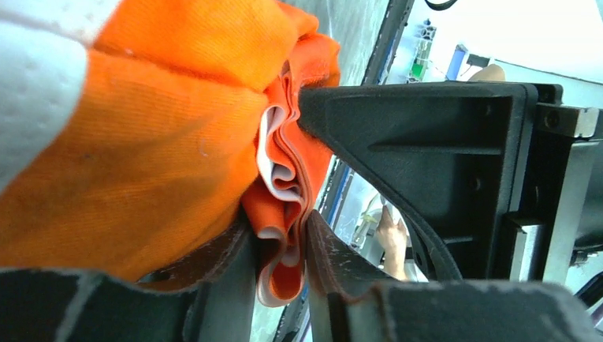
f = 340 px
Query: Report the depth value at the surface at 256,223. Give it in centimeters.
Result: 11.4 centimeters.
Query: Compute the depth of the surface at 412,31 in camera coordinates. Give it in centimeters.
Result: 55.6 centimeters.
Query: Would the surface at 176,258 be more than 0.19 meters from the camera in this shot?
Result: No.
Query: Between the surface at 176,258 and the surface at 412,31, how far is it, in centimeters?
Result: 56.8 centimeters.
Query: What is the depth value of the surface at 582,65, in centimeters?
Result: 229.1 centimeters.
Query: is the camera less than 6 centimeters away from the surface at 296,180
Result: No.
